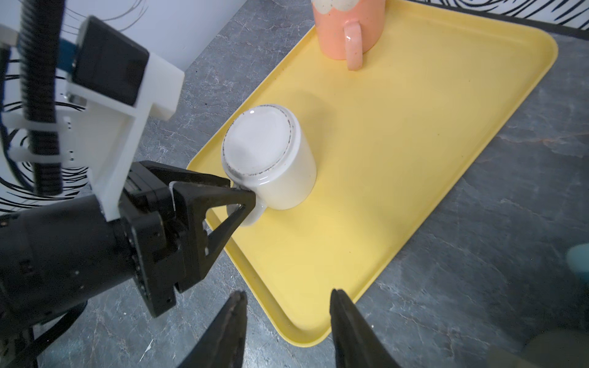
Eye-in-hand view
Q: How far is the yellow tray at <399, 123> displaced vertically from the end effector's aim, in the end effector frame? Answer in centimetres.
A: Up: 3.9 cm.
Q: What forward advance puts the fingertips level with the yellow tray at <399, 123>? Answer in centimetres.
A: 17.4 cm.
Q: How far should I advance the hand so its fingertips are level with the mug at <348, 21>? Answer in centimetres.
A: 23.4 cm.
Q: Would lining up on the mug at <348, 21> mean heading right? Yes or no?
A: Yes.
Q: What side-to-side motion aligns the claw with the yellow tray at <399, 123>? Answer in centimetres.
A: Right: 13.0 cm.
